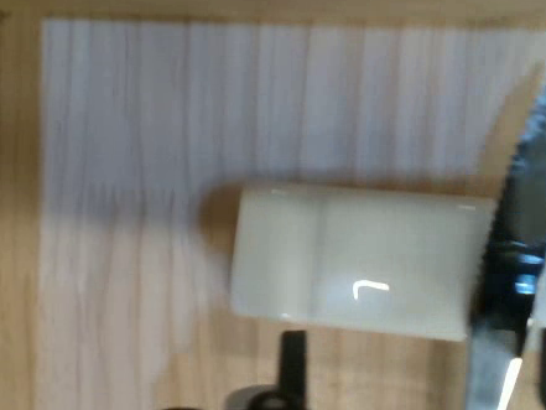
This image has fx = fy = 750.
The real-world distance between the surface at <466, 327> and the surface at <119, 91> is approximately 14 cm.
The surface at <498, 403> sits 23 cm from the camera.
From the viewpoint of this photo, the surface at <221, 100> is 25 cm away.
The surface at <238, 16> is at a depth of 25 cm.
